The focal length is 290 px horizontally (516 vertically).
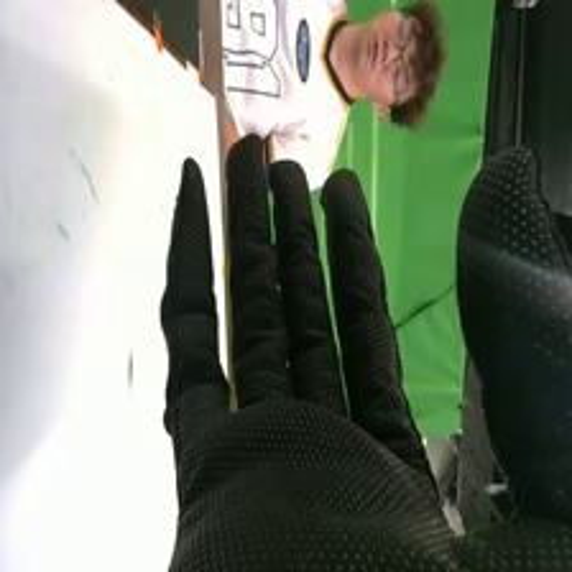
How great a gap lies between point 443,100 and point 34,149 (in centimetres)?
186.4

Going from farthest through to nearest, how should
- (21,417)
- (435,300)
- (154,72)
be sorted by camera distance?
(435,300) > (154,72) > (21,417)

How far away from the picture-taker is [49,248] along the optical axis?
0.150 metres

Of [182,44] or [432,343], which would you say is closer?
[182,44]

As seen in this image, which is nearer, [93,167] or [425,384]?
[93,167]

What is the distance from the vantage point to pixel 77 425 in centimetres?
16.7

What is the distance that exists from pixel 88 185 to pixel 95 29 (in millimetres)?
60

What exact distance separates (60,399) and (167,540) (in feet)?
0.517

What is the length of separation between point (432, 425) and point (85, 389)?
1870 mm

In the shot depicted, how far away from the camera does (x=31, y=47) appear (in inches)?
5.63

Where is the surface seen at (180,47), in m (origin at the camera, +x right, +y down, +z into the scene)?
(-0.122, -0.149, 0.321)

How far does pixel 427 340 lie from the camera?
1688 millimetres

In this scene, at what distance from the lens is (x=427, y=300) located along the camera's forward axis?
5.496 feet

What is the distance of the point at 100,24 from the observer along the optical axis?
0.193 metres

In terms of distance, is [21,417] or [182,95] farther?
[182,95]

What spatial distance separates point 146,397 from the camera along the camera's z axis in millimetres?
244

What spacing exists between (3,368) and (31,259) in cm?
3.1

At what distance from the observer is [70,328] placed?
6.40 inches

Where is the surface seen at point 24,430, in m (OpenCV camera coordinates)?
(-0.124, 0.039, 0.135)

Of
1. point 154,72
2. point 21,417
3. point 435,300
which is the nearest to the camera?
point 21,417

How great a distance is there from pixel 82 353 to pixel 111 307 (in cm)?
3.0

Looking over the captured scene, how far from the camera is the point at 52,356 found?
15.1cm

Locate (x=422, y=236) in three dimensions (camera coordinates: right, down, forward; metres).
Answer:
(0.773, -0.155, 1.662)
